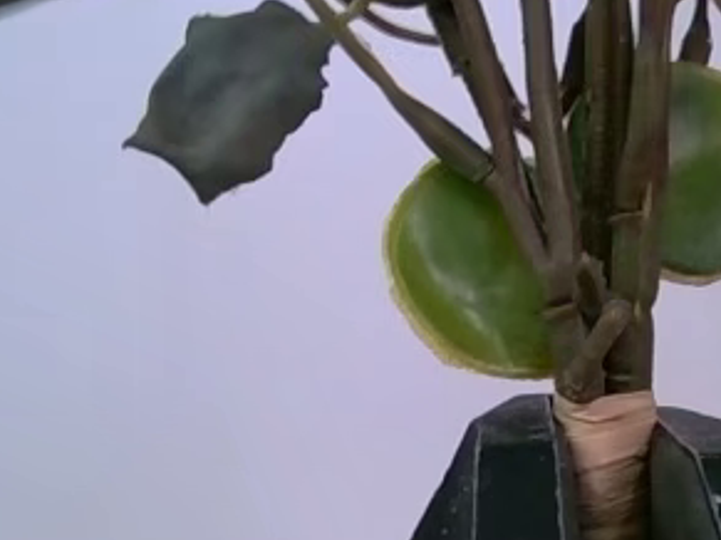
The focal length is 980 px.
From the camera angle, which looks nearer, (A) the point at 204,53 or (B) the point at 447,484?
(B) the point at 447,484

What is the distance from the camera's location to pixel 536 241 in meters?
0.098

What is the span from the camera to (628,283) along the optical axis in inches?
3.77

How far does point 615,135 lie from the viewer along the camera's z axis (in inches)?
3.84

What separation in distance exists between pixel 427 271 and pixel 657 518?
39 millimetres

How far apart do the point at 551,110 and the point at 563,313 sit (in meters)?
0.020

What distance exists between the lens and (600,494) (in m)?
0.090

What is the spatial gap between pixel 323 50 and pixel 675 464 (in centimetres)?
6.7

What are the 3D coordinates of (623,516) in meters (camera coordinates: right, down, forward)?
(0.025, 0.024, 0.089)

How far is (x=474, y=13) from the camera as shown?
0.099 meters

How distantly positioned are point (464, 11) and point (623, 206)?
2.5 cm

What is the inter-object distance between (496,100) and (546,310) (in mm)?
22

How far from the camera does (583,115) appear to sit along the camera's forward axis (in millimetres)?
100

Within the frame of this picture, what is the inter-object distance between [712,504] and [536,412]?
25 millimetres

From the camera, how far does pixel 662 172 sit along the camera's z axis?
95mm

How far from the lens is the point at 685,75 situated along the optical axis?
4.08 inches

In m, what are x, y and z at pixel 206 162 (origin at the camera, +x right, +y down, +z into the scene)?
(-0.017, -0.012, 0.116)

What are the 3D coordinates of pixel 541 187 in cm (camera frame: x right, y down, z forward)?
(1.8, -0.8, 9.8)

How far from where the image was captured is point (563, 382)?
95 mm
